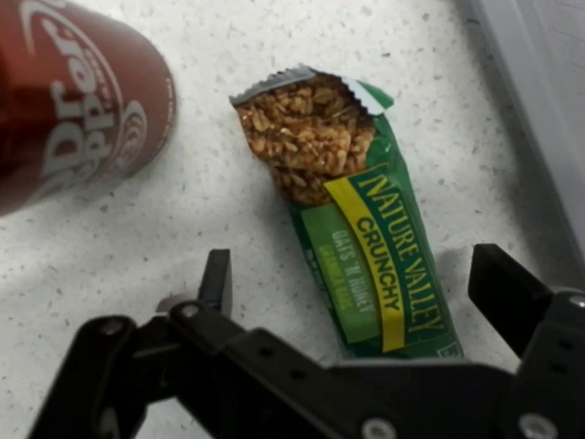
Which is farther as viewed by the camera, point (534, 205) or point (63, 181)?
point (534, 205)

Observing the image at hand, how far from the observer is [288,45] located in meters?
0.158

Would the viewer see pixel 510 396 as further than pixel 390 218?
No

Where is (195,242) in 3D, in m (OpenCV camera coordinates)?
(-0.039, 0.010, 0.179)

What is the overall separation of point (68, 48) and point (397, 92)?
0.109 metres

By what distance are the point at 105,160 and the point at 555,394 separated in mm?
112

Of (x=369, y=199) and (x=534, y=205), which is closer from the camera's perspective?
(x=369, y=199)

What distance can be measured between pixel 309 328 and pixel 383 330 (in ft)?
0.119

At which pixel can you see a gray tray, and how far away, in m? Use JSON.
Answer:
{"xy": [559, 134], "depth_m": 0.144}

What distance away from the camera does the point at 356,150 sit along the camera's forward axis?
5.57 inches

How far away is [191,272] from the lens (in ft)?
0.597

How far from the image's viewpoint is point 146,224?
0.178 meters

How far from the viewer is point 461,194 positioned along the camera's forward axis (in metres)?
0.168

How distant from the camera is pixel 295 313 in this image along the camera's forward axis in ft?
0.603

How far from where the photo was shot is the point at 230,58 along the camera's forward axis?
0.526ft

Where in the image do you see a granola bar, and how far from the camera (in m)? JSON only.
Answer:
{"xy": [370, 244], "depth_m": 0.149}

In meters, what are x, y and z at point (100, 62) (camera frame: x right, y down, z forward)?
(-0.047, -0.038, 0.105)

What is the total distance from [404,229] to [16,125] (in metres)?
0.114

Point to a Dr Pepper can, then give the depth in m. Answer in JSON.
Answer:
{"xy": [50, 116], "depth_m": 0.085}

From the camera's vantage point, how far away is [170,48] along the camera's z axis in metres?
0.161
